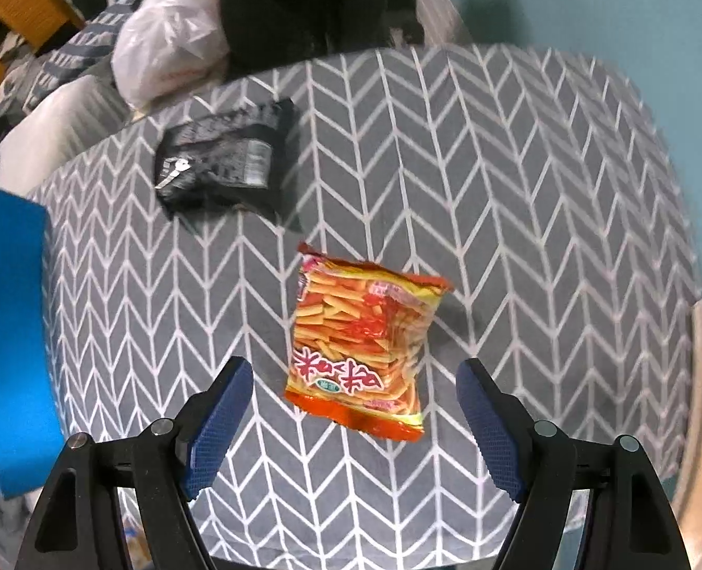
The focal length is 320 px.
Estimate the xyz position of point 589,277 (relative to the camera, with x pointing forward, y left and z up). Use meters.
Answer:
(0.168, -0.156, 0.004)

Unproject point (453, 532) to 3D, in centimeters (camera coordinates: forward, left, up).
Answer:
(16.2, -6.9, -16.8)

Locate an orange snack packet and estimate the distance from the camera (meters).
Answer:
[363, 344], 0.143 meters

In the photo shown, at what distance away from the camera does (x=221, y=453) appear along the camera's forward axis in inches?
3.15

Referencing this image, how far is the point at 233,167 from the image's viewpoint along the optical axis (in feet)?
0.569

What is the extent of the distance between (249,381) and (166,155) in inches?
7.04

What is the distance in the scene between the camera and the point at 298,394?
0.567 feet

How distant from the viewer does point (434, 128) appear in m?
0.192

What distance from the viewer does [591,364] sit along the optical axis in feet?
0.534

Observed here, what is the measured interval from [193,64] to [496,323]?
0.588 meters

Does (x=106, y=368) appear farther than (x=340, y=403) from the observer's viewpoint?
Yes

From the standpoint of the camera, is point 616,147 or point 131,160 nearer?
point 616,147

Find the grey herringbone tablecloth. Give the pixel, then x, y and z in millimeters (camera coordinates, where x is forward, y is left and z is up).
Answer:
(525, 203), at (180, -112, 52)

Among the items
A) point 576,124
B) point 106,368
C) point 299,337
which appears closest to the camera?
point 299,337

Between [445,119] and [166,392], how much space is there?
277 mm

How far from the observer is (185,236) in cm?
20.8

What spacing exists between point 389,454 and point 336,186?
17.0 cm

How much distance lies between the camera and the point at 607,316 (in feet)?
0.537

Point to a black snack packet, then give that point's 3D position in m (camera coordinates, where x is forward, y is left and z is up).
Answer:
(225,162), at (0.175, 0.077, 0.074)

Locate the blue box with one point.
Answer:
[6,339]

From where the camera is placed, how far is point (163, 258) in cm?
20.9
